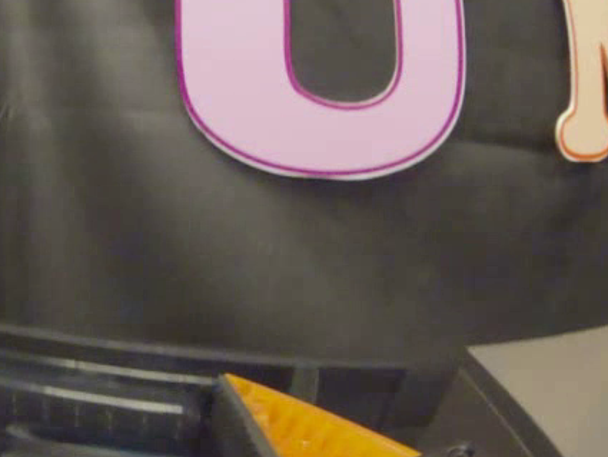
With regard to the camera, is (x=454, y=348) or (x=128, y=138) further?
(x=454, y=348)

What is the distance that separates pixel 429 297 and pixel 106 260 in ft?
1.029

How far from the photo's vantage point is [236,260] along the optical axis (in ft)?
1.365

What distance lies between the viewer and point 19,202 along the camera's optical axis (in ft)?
1.166

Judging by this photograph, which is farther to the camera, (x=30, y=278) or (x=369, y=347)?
(x=369, y=347)

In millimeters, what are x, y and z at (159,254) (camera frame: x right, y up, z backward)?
(-127, -27, -403)

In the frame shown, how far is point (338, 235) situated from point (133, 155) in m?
0.197

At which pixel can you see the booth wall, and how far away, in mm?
[40,132], 347 mm

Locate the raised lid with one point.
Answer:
(112,376)

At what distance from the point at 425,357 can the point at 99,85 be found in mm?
439

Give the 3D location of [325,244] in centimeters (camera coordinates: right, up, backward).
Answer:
(2.0, -1.6, -42.4)

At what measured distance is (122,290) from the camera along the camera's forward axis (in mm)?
407

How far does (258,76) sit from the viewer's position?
37.2 cm

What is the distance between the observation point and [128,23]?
342 millimetres

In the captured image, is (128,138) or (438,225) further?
(438,225)

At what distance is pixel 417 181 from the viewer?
41.5 centimetres

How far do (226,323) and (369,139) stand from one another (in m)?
0.228

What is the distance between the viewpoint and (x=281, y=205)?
40.7cm

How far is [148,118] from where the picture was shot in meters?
0.369
